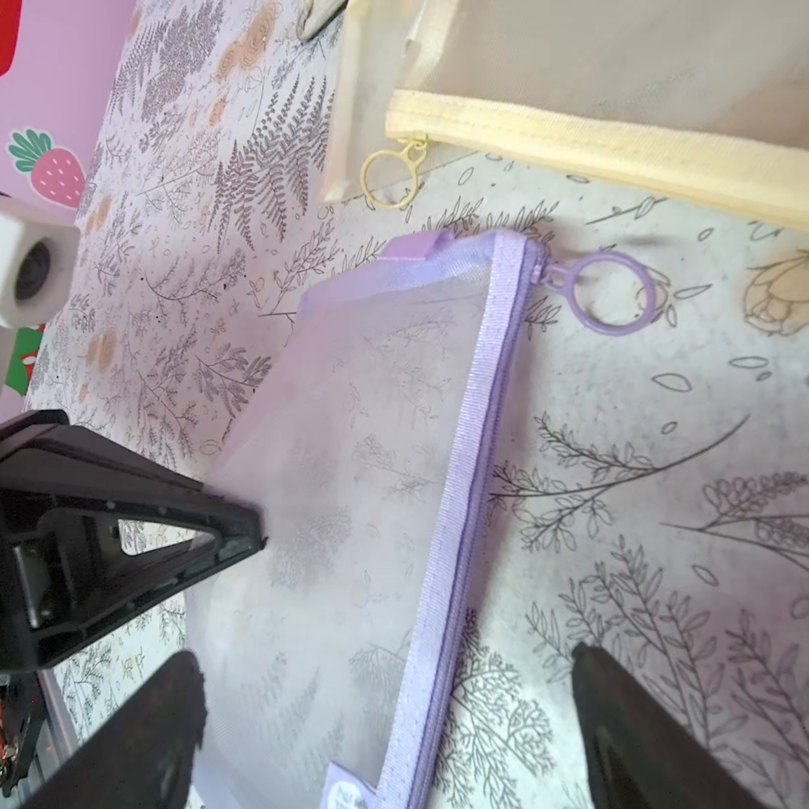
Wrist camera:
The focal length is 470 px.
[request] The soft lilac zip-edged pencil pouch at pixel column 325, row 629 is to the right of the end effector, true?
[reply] no
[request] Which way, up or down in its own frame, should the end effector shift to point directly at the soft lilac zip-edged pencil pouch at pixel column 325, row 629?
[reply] It's down.
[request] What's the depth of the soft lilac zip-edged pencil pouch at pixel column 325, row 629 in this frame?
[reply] Close to 19.0cm.
